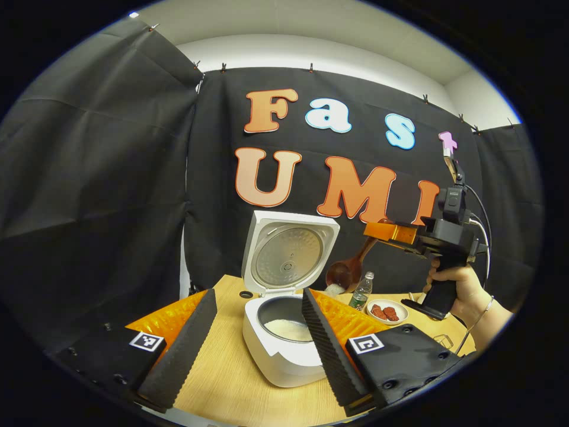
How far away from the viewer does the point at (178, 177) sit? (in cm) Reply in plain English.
That's 85 centimetres.
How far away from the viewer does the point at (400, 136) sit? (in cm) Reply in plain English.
That's 79 centimetres.
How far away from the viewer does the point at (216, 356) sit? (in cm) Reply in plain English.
That's 32 centimetres.
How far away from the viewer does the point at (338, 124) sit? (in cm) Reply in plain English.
That's 82 centimetres.
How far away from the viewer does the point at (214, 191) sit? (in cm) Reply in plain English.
That's 91 centimetres.
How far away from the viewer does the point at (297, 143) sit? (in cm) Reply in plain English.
That's 84 centimetres.
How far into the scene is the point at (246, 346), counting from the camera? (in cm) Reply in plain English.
About 39 centimetres.
